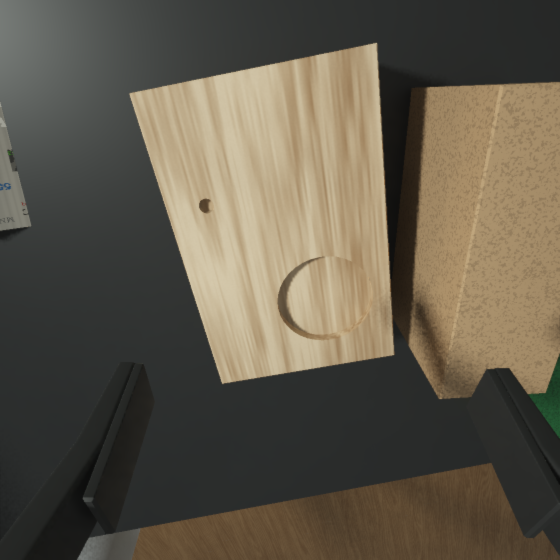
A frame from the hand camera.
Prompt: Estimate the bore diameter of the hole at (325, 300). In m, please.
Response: 0.05 m.

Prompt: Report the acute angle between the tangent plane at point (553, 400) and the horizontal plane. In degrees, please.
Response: 0°.

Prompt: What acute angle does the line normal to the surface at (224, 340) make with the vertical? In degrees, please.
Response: 0°.

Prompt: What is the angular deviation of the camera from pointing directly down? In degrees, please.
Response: 26°.

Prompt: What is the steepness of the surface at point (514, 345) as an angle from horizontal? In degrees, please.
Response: 0°.

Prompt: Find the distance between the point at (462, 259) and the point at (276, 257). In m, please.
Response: 0.08 m.

